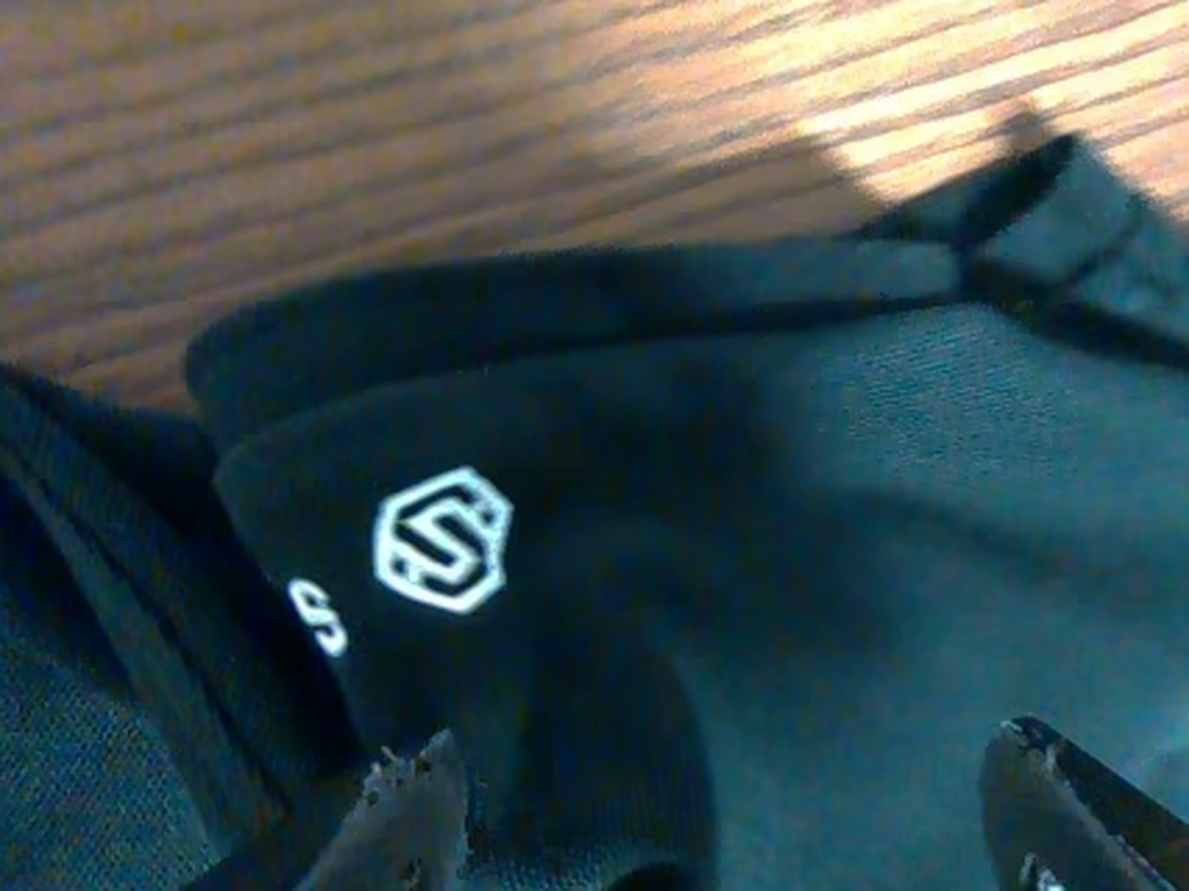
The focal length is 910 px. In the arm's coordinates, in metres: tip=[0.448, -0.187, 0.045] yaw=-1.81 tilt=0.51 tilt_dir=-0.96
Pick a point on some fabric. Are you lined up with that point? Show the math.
Fabric: pixel (700, 516)
Where the gripper would land: (609, 635)
Gap right in the image ≈ 0.008 m
Gap up in the image ≈ 0.022 m
Image right, in the arm's axes = (cos(yaw), sin(yaw)) = (cos(-1.81), sin(-1.81)) = (-0.237, -0.972)
Image up, in the arm's axes = (-sin(yaw), cos(yaw)) = (0.972, -0.237)
Move = gap right × image right + gap up × image up = 0.008 × (-0.237, -0.972) + 0.022 × (0.972, -0.237) = (0.019, -0.013) m
Goal = tip + move = (0.448, -0.187) + (0.019, -0.013) = (0.467, -0.200) m
Length of the move = √(0.019² + (-0.013)²) = 0.023 m
Lined up (within 0.02 m)? 0.023 ≥ 0.02, so no
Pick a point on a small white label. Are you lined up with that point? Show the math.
Small white label: pixel (310, 588)
Where the gripper would land: (609, 635)
Gap right in the image ≈ -0.041 m
Gap up in the image ≈ 0.017 m
Image right, in the arm's axes = (cos(yaw), sin(yaw)) = (cos(-1.81), sin(-1.81)) = (-0.237, -0.972)
Image up, in the arm's axes = (-sin(yaw), cos(yaw)) = (0.972, -0.237)
Move = gap right × image right + gap up × image up = -0.041 × (-0.237, -0.972) + 0.017 × (0.972, -0.237) = (0.026, 0.036) m
Goal = tip + move = (0.448, -0.187) + (0.026, 0.036) = (0.474, -0.151) m
Length of the move = √(0.026² + 0.036²) = 0.044 m
Lined up (within 0.02 m)? 0.044 ≥ 0.02, so no
